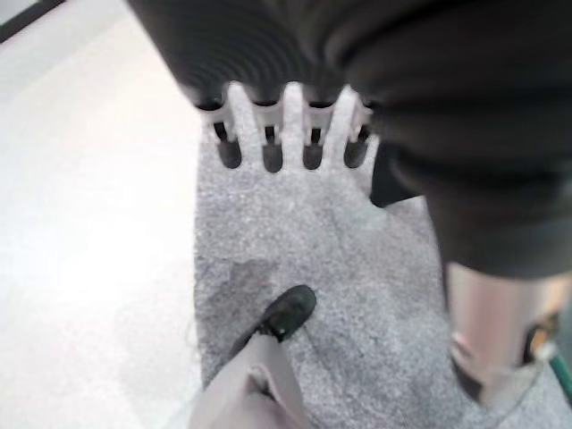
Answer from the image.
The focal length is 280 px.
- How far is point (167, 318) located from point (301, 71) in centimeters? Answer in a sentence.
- Taking depth into account, point (167, 318) and point (301, 71) are 59.7 centimeters apart.
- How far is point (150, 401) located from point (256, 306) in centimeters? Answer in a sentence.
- Taking depth into account, point (150, 401) and point (256, 306) are 26.5 centimeters apart.
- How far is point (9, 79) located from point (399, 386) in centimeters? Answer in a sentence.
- Taking depth into account, point (9, 79) and point (399, 386) are 116.4 centimeters apart.
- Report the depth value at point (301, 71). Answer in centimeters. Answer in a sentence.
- Relative to the camera, point (301, 71) sits at a depth of 7.9 centimeters.
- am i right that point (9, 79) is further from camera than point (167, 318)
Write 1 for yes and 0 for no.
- 1
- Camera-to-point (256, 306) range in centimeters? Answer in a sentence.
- Point (256, 306) sits 57.0 centimeters from the camera.
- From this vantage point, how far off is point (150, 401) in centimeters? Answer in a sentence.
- From the viewpoint of this photo, point (150, 401) is 52.8 centimeters away.
